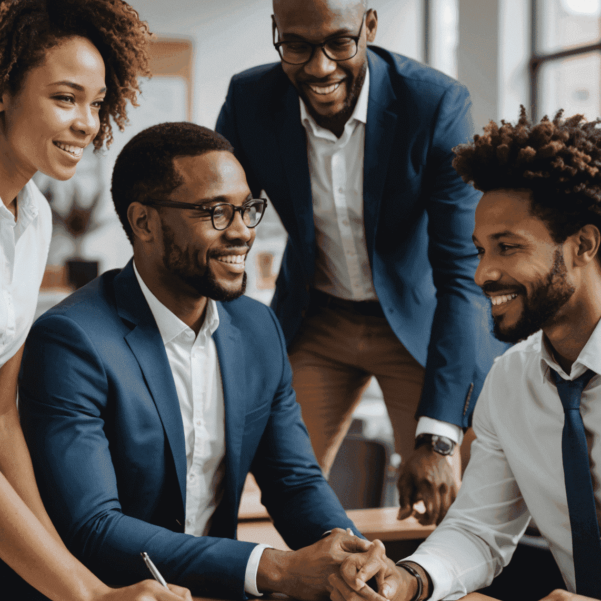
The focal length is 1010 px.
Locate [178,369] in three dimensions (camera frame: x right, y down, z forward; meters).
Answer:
(-0.25, 0.14, 2.05)

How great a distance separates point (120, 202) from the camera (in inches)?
86.1

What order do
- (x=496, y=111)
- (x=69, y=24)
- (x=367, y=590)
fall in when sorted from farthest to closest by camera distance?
(x=496, y=111), (x=69, y=24), (x=367, y=590)

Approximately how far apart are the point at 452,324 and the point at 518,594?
2.27ft

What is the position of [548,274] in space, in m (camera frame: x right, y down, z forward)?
(0.46, -0.05, 1.87)

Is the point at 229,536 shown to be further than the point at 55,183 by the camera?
No

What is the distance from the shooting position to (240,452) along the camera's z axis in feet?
6.81

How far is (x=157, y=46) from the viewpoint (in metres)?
7.58

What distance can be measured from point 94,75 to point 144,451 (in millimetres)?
704

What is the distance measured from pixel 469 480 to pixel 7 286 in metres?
0.96

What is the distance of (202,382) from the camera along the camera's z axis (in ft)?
6.80

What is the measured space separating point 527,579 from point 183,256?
0.97 m

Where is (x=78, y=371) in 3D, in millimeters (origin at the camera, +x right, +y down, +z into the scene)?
(-406, 130, 1845)

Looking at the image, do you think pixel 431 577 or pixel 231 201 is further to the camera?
pixel 231 201

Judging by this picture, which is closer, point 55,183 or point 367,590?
point 367,590

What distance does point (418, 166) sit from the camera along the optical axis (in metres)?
2.57

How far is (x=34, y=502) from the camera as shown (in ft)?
5.67

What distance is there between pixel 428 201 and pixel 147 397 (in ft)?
3.35

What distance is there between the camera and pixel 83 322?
1913mm

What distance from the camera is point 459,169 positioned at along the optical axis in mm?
2015

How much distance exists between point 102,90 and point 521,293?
871 mm

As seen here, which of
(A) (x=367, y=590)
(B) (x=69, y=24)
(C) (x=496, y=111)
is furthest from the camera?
(C) (x=496, y=111)

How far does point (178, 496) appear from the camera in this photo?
1.94 m
